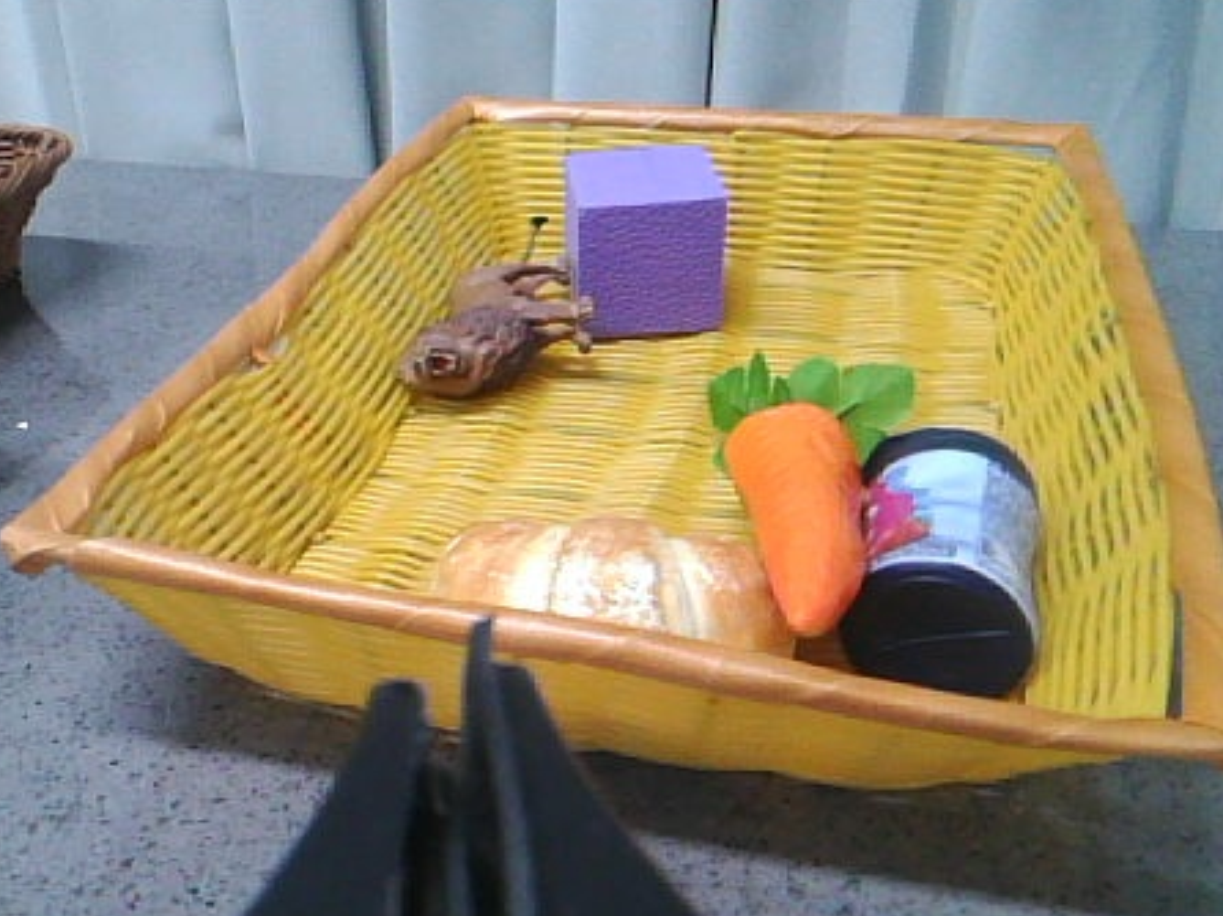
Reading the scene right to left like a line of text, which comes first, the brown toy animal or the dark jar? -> The dark jar
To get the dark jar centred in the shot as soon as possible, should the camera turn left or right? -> Right
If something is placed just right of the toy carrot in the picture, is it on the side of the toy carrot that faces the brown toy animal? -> No
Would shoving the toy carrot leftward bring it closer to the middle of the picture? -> Yes
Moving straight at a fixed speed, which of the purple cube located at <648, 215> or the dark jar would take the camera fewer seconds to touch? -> The dark jar
